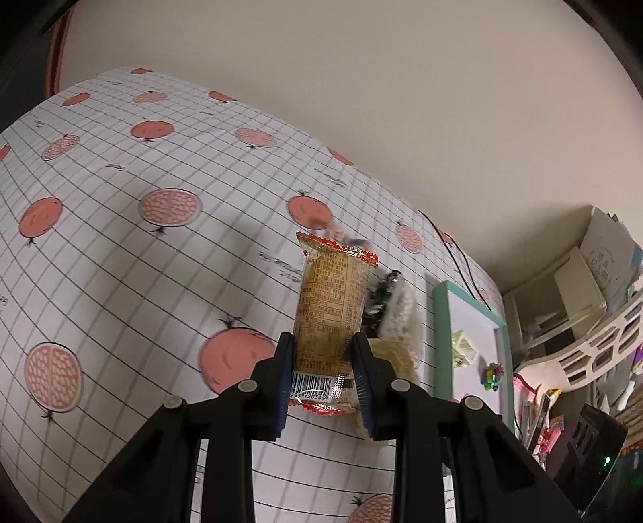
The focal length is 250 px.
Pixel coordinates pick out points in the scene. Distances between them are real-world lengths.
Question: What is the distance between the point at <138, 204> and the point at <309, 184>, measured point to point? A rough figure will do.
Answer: 247 mm

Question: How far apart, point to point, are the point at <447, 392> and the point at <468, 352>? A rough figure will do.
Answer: 90 mm

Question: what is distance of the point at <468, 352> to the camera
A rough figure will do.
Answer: 310 mm

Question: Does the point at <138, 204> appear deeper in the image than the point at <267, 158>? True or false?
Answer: false

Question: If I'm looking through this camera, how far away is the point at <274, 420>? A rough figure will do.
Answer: 67 mm

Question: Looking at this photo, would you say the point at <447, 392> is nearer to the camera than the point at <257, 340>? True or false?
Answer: false

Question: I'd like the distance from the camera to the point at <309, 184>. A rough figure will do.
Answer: 361 mm

